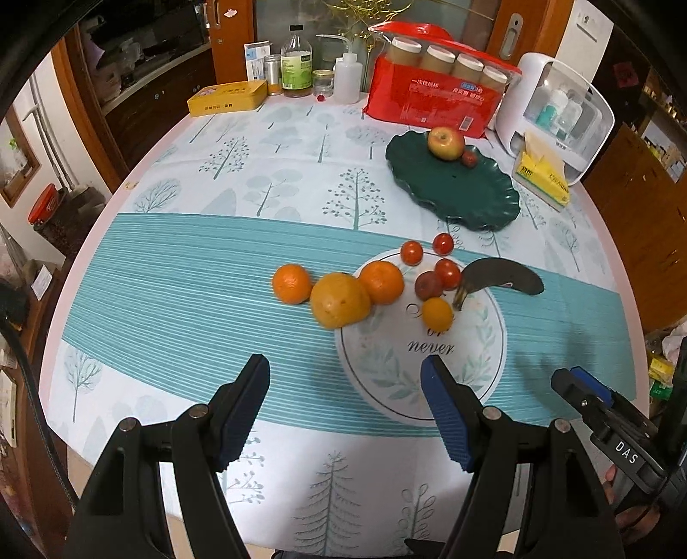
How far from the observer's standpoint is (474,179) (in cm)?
39.8

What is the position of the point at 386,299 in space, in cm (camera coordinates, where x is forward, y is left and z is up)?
(25.6, -4.3, -0.8)

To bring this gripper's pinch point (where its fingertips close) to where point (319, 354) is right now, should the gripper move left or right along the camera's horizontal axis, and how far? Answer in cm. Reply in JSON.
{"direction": "left", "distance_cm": 2.1}

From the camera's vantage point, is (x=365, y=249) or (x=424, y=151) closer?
(x=365, y=249)

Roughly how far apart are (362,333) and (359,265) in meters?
0.080

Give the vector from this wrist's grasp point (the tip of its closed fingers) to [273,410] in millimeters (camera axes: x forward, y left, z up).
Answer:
(91, 63, -75)

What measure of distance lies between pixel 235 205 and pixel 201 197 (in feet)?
0.218

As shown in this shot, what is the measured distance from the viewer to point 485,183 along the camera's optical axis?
15.61 inches

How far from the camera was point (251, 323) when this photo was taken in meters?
0.258

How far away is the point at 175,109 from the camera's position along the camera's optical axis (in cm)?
111.4

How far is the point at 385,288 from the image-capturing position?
25.1 centimetres

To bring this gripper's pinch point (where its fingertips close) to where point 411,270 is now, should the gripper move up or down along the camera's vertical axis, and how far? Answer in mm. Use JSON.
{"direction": "up", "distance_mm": 60}

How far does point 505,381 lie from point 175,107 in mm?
1949

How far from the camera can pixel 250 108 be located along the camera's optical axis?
46.7 centimetres

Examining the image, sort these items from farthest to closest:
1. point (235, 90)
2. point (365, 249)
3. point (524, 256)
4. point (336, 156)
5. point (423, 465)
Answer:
point (235, 90) → point (336, 156) → point (524, 256) → point (365, 249) → point (423, 465)

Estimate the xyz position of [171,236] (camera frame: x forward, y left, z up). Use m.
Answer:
(0.300, 0.232, 0.075)

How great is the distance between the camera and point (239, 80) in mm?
514

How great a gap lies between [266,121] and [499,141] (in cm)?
56.5

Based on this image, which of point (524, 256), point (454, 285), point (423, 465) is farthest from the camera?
point (524, 256)

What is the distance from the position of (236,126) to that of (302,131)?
0.487ft

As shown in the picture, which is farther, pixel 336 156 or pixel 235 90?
pixel 235 90

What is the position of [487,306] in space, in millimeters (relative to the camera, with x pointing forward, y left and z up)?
(288, -178, -18)

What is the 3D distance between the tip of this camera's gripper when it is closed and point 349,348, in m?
0.126

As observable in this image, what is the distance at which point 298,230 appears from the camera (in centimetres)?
31.5

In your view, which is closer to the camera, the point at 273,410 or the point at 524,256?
the point at 273,410

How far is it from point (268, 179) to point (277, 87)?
37.3 centimetres

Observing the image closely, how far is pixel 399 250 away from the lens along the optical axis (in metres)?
0.313
